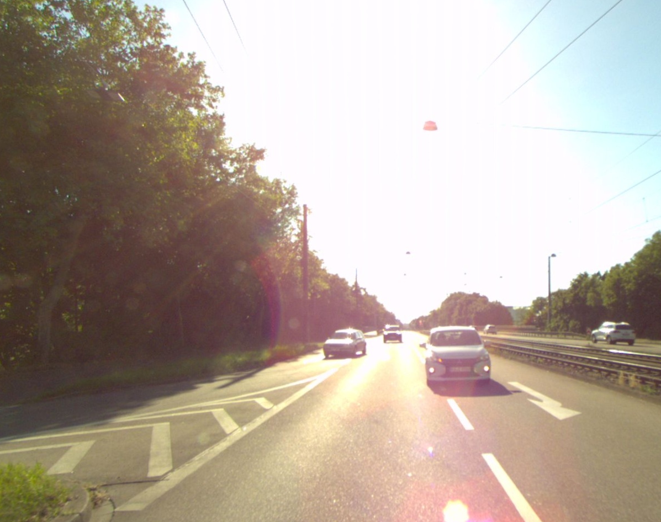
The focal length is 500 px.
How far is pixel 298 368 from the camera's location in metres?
20.9

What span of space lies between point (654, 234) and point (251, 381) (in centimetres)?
4826

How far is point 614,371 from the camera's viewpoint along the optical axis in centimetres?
1535

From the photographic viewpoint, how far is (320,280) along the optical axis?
5025cm

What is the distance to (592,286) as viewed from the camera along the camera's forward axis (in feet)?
194

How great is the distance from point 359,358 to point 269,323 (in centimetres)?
2856

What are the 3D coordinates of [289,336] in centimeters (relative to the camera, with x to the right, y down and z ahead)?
(-390, 793, 5201)

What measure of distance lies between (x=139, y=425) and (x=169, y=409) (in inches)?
74.8

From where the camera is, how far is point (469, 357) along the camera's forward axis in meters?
13.3

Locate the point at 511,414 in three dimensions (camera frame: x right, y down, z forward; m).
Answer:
(3.27, 2.76, 8.44)

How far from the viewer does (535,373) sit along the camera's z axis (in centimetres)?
1490

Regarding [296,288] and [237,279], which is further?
[296,288]

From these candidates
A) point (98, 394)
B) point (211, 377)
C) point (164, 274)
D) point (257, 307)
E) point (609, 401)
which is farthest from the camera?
point (257, 307)

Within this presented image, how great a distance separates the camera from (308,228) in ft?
142

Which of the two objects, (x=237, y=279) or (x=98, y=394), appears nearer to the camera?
(x=98, y=394)

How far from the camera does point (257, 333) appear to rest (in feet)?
175

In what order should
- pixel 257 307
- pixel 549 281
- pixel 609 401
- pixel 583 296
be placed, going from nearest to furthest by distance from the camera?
pixel 609 401
pixel 257 307
pixel 583 296
pixel 549 281

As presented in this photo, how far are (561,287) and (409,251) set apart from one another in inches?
1396

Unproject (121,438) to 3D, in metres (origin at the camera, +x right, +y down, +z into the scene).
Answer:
(-3.36, 2.94, 8.50)

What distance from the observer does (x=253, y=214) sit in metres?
30.1

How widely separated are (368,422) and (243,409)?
3.48m

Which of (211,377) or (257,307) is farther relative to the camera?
(257,307)

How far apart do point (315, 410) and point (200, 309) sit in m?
27.8
